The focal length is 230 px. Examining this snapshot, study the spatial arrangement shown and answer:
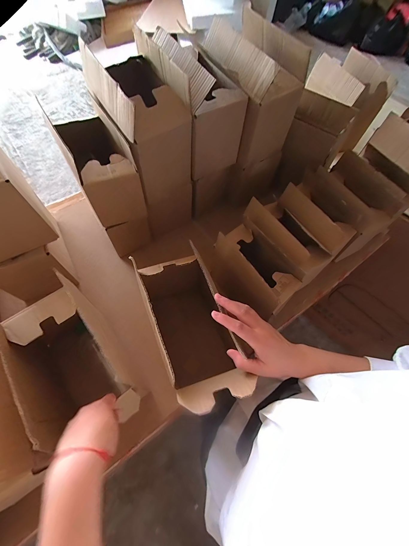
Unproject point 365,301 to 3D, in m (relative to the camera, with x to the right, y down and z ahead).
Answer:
(0.711, 0.126, 1.035)

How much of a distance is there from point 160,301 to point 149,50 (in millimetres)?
521

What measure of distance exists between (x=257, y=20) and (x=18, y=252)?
0.704 meters

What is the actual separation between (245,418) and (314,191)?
57.0 cm

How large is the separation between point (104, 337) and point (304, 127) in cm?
70.5

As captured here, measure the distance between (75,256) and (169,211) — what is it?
0.980 ft

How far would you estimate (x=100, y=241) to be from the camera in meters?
0.708

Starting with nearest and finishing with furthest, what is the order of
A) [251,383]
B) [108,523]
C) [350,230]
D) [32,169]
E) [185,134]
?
[251,383] < [185,134] < [350,230] < [108,523] < [32,169]

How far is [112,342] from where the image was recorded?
52.4 cm

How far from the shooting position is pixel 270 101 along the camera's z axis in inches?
19.44

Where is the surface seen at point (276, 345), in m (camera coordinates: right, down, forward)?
(0.106, 0.106, 0.343)

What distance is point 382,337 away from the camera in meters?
1.052

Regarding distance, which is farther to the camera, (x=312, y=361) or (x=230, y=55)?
(x=230, y=55)

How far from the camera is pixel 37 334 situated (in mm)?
398

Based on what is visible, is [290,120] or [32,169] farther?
[32,169]

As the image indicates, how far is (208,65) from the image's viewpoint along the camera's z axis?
537 mm

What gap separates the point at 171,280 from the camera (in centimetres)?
59.0

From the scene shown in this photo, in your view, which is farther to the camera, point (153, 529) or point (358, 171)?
point (153, 529)

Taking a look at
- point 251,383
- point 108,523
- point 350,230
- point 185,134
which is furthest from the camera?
point 108,523

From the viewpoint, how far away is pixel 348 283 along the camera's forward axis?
1054mm

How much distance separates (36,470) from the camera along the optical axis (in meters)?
0.314

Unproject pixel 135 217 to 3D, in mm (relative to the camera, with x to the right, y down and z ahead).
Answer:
(-164, -132, 556)

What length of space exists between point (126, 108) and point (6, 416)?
0.487 metres
